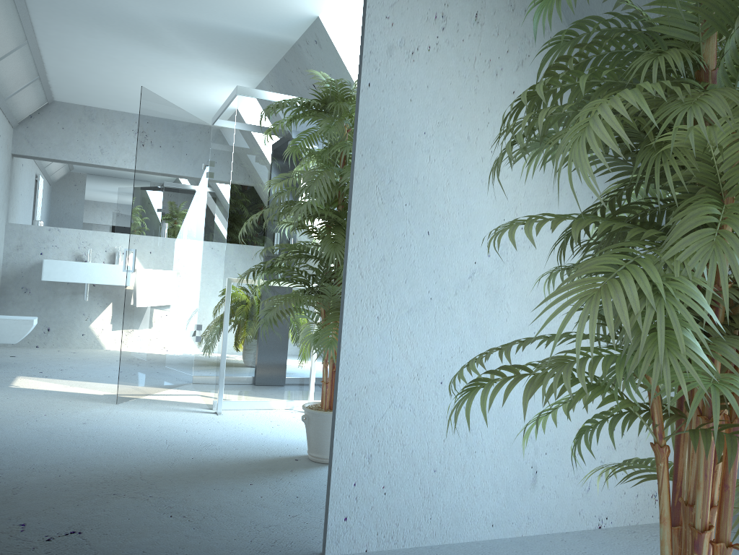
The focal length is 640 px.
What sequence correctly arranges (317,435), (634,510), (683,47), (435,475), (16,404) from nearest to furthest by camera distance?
(683,47)
(16,404)
(317,435)
(435,475)
(634,510)

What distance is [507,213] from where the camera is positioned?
2318 millimetres

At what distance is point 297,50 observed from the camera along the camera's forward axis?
202 centimetres

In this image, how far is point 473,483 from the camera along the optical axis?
2.28m

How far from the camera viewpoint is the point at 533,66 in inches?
92.5

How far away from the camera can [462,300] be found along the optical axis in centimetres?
225

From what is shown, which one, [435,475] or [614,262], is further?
[435,475]

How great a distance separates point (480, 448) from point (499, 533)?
0.33 meters

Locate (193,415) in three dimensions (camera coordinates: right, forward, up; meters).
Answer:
(-0.53, 1.92, -0.41)

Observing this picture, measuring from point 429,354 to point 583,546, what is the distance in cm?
91

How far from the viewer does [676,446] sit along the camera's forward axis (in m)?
1.31

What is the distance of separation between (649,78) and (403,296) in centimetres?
113

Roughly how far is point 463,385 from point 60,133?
150 cm

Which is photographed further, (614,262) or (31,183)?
(31,183)

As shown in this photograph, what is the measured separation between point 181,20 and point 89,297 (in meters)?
0.85

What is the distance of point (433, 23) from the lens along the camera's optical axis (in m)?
2.19

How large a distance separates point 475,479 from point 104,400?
4.21ft

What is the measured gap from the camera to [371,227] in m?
2.11

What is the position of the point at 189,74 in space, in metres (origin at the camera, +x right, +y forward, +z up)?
(-0.53, 1.90, 0.60)

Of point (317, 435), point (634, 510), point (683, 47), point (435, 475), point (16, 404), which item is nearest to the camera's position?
point (683, 47)

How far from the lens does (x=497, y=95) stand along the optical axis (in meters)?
2.29

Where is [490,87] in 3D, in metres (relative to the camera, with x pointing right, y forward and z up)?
(0.43, 2.28, 0.67)

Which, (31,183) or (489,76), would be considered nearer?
(31,183)
